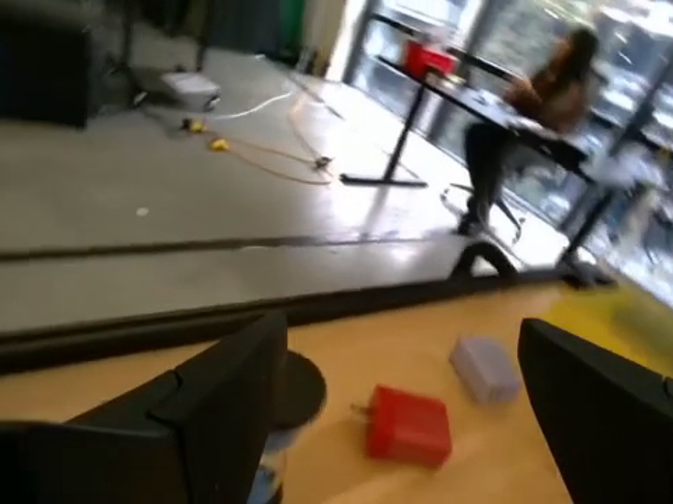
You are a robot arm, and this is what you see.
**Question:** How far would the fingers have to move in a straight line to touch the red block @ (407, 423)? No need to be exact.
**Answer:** 9 inches

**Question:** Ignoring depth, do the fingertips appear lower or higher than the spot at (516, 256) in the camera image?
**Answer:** lower

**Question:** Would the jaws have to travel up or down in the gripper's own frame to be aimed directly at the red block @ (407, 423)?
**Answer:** down

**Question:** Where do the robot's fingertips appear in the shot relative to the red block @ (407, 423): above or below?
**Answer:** above

